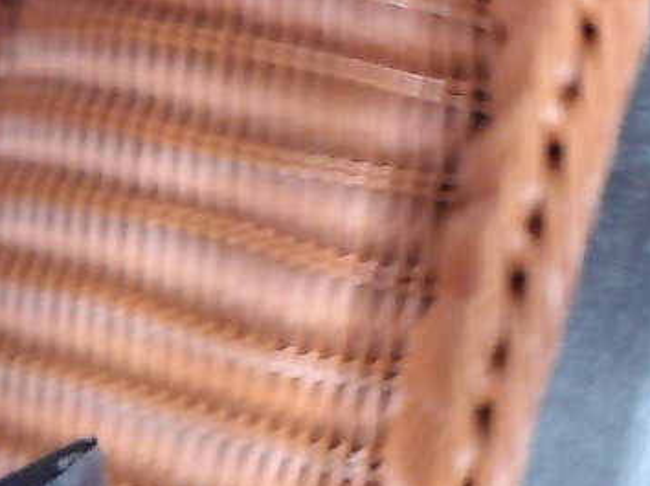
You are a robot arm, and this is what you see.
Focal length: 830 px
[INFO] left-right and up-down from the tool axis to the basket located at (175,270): Left by 5.8 centimeters / up by 0.5 centimeters.
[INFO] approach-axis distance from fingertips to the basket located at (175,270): 8.1 centimeters.
